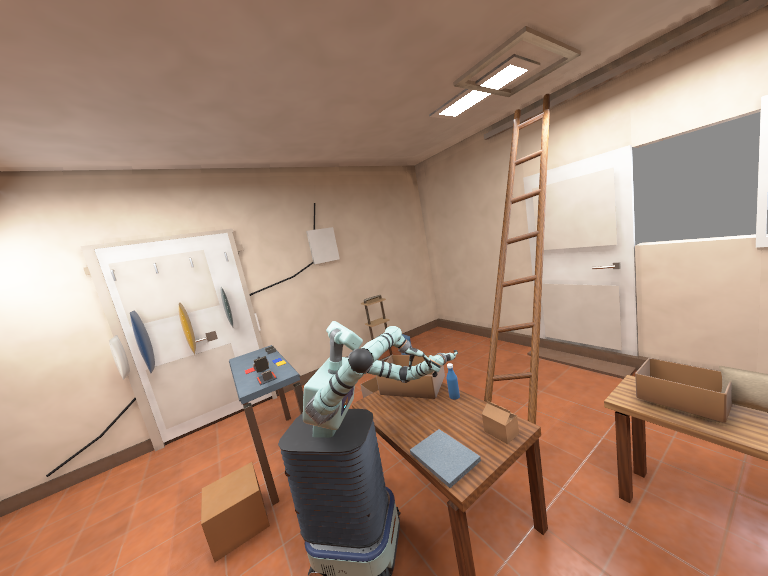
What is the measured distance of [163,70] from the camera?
1528mm

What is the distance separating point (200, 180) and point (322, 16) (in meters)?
2.382

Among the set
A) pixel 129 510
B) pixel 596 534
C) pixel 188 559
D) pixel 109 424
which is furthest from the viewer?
pixel 109 424

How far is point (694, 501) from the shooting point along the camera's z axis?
4.919 ft

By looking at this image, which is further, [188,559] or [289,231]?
[289,231]

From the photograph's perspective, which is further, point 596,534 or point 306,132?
point 306,132

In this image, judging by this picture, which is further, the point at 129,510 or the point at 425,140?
the point at 425,140

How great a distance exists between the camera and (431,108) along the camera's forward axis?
102.98 inches

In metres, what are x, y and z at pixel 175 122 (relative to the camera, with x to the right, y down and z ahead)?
(-1.552, -1.232, 2.052)

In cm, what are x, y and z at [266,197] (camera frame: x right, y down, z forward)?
(-144.6, -111.4, 339.3)

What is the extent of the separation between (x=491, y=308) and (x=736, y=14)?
123.59 inches

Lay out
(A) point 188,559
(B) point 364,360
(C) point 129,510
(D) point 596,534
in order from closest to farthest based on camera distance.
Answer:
(B) point 364,360
(D) point 596,534
(A) point 188,559
(C) point 129,510

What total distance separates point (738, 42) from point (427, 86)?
206.1 cm

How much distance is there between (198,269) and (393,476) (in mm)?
2792

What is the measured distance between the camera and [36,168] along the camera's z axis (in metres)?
2.346

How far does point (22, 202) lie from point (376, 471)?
141.72 inches

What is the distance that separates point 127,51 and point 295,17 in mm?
849

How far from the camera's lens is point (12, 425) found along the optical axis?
7.781 ft

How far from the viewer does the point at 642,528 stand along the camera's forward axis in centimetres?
142.2

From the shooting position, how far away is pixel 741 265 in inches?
81.28

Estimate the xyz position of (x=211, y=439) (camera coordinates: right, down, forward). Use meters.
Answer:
(-1.804, 1.584, 2.883)

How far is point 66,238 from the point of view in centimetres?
249.9

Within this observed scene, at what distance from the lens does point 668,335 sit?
2.499m
